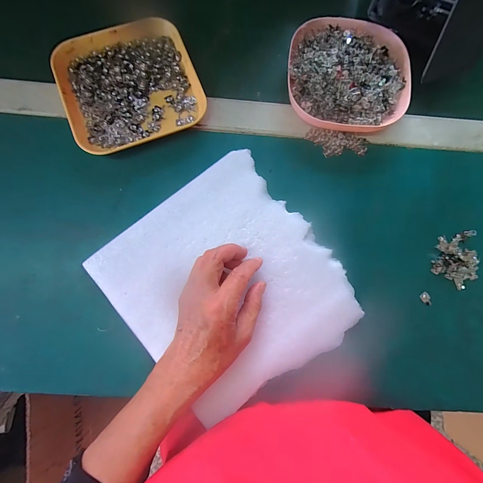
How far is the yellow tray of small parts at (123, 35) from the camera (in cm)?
30.4
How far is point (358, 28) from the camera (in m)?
0.297
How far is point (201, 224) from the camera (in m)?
0.288
